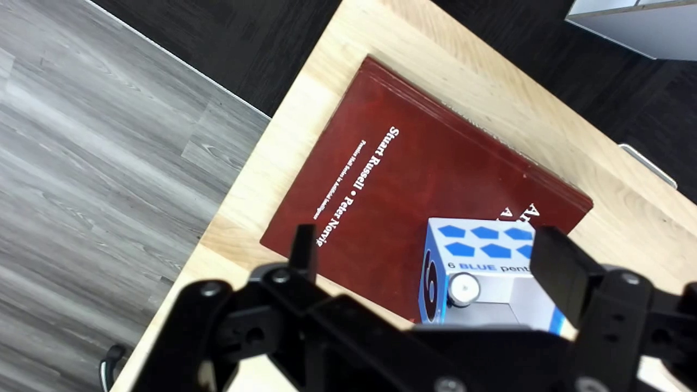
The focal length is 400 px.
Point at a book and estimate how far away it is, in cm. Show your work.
Pixel: (405, 166)
Endpoints: (371, 300), (480, 129)
Size in pixels = sqrt((480 - 371)^2 + (300 - 129)^2) = 203 px
Actual size ≈ 19.3 cm
Distance from the camera = focal length * actual size / size in pixels = 400 * 19.3 / 203 = 38.0 cm
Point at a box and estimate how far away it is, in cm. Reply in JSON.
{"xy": [485, 253], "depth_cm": 30.7}
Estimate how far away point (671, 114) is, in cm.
124.0
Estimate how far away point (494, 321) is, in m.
0.365
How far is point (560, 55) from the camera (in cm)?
118.6
